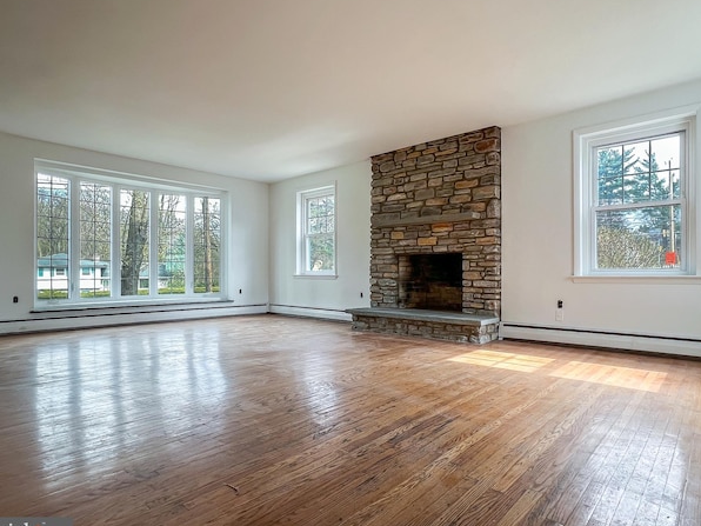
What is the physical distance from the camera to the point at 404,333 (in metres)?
5.46

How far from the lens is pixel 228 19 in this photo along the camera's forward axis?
287 cm

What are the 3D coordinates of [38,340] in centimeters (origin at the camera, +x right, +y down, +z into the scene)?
(-382, 95, 510)

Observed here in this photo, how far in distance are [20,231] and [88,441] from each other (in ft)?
16.2

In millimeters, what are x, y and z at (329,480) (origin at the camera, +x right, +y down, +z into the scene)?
(-81, 874, 1647)

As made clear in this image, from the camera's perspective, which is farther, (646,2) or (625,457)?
(646,2)

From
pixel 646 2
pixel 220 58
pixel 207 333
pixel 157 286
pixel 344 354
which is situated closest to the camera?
pixel 646 2

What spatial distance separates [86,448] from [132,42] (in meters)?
2.86

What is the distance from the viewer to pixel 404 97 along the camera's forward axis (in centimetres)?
415

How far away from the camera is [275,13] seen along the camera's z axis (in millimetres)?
2808

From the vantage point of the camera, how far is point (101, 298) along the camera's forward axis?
6.53 m

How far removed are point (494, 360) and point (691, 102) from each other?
9.95ft

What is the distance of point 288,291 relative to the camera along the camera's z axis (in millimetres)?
8028

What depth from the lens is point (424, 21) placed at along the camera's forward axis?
2.88 meters

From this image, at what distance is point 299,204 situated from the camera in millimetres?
7828

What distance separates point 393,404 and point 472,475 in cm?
96

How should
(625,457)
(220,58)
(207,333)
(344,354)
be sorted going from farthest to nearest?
(207,333) > (344,354) > (220,58) > (625,457)

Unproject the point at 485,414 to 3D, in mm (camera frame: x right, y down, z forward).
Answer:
(793, 891, 2394)

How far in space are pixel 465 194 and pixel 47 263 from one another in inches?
233

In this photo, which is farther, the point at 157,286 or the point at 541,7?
the point at 157,286

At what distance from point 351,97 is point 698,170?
3.34 metres

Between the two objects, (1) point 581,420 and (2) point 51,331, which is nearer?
(1) point 581,420

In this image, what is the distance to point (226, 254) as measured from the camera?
7888 mm
